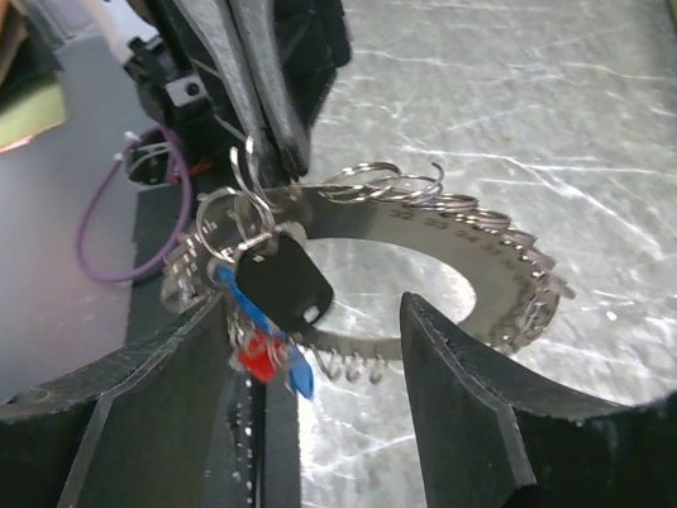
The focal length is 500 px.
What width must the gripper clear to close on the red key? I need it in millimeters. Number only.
14
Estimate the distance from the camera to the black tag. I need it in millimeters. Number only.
148
